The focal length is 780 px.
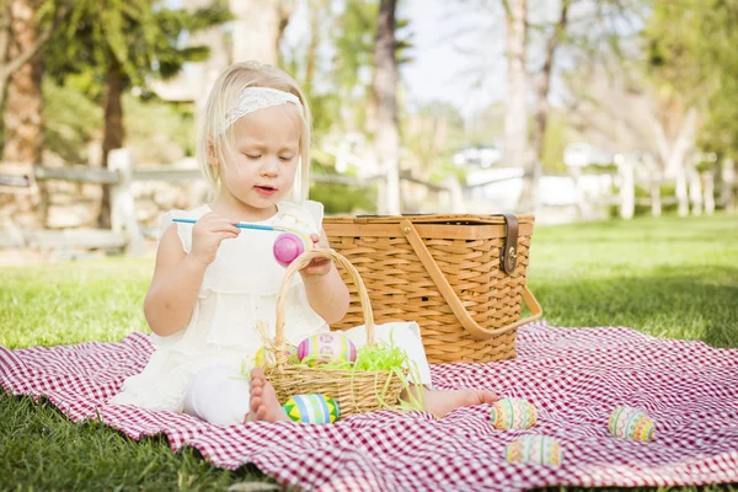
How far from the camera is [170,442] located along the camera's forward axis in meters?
1.89

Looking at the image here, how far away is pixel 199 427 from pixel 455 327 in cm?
122

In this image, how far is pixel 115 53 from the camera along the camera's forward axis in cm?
958

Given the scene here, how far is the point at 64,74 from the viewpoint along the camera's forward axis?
35.8ft

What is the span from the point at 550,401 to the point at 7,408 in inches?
62.4

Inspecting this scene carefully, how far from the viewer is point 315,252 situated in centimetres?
214

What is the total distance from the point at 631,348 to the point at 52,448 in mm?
2139

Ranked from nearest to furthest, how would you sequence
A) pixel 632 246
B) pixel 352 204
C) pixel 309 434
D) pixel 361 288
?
pixel 309 434, pixel 361 288, pixel 632 246, pixel 352 204

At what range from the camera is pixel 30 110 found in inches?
356

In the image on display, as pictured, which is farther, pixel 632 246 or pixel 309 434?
pixel 632 246

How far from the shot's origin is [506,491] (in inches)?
62.3

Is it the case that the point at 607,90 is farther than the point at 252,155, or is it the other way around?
the point at 607,90

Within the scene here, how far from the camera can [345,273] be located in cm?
313

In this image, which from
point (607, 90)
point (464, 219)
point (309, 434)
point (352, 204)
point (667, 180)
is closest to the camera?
point (309, 434)

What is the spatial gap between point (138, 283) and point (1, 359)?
2.71 m

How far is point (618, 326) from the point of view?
369 cm

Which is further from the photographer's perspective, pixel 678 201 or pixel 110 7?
pixel 678 201

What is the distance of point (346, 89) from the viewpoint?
24547 millimetres

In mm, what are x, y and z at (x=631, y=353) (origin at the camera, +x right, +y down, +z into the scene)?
(1003, 411, 2996)

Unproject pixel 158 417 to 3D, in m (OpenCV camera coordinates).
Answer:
(-0.56, 0.46, 2.10)

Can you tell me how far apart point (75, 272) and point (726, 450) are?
17.5 feet

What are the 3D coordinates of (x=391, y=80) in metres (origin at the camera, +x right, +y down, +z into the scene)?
(0.36, -2.63, 12.45)

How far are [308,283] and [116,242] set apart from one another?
6.80 metres
